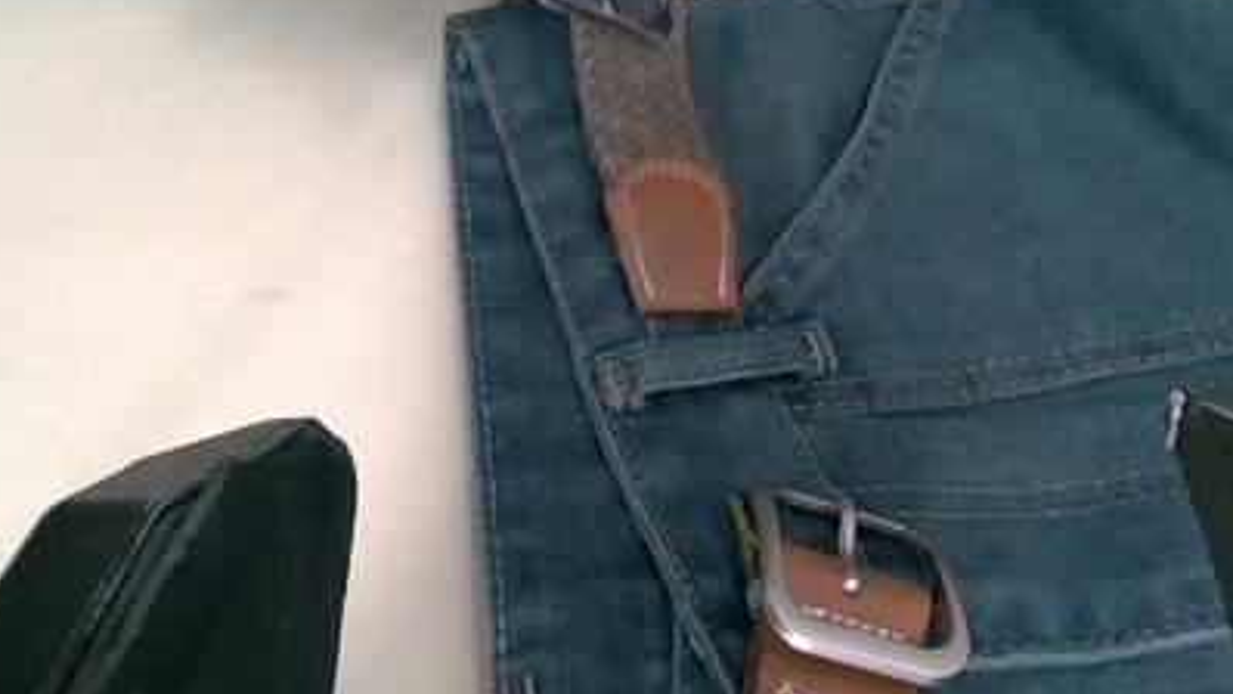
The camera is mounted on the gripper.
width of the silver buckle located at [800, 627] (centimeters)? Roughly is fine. 4 cm.
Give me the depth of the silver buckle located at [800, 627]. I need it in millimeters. 223 mm.
